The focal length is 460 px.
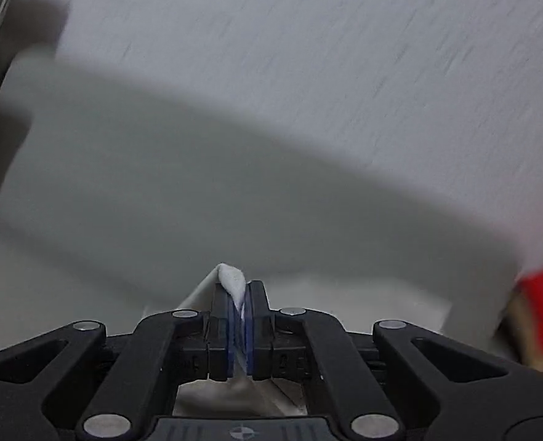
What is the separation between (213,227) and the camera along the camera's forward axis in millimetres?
599

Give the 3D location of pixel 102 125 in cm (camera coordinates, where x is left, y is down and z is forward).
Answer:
(23.5, -13.1, 59.4)

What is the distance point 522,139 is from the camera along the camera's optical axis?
64.7 cm

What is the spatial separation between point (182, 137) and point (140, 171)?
7.4cm

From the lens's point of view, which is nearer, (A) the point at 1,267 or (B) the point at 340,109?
(A) the point at 1,267

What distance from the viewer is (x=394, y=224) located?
60.5 centimetres

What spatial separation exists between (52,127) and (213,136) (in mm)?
240

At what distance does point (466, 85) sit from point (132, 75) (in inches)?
20.89

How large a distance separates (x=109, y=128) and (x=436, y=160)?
49.4cm

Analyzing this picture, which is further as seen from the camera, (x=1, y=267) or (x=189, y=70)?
(x=189, y=70)

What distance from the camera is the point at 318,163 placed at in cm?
60.8

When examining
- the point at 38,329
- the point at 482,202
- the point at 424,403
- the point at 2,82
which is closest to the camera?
the point at 424,403

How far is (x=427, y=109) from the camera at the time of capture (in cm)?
65.2

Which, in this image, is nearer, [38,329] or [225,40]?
[38,329]

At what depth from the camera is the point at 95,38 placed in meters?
0.67

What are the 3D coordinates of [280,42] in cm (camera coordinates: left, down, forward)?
(-1.6, -26.5, 64.2)

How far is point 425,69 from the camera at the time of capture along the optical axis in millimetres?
629

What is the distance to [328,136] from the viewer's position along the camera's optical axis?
690 millimetres

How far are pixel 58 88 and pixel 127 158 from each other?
155 millimetres

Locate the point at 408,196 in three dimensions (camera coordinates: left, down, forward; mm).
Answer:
(-192, -31, 616)

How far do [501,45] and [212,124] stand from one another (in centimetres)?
45.5

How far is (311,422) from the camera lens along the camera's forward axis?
64 millimetres

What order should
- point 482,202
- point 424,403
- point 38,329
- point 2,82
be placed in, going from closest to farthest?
point 424,403
point 38,329
point 2,82
point 482,202
